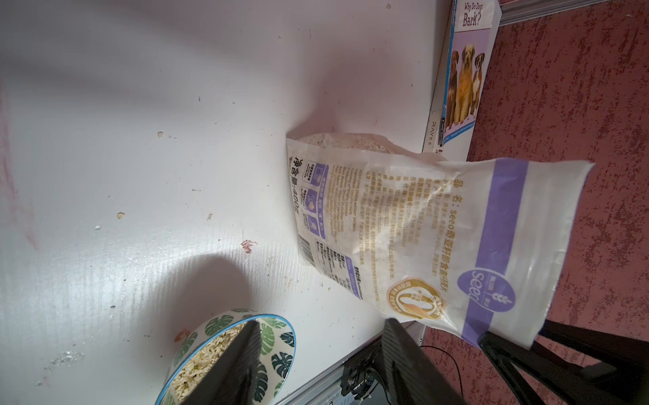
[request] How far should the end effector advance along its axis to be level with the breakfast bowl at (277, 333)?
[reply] 8.8 cm
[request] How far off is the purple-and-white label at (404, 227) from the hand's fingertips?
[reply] 9.3 cm
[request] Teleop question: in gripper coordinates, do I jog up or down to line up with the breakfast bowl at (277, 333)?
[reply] down
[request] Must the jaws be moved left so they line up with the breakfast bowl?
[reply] yes
